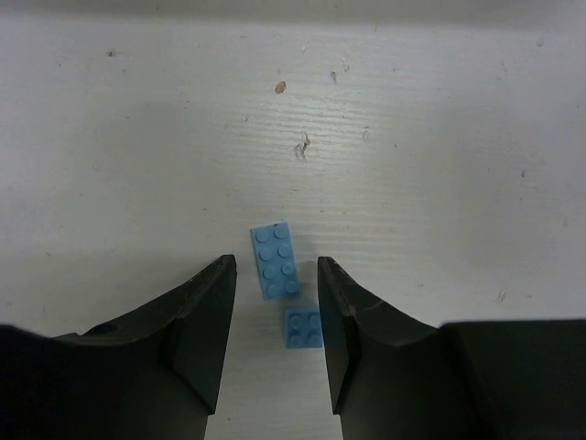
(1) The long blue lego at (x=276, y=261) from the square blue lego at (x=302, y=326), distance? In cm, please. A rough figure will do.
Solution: 3 centimeters
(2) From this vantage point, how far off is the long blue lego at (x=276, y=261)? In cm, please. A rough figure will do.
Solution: 15 centimeters
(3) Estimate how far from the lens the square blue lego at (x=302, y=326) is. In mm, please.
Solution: 154 millimeters
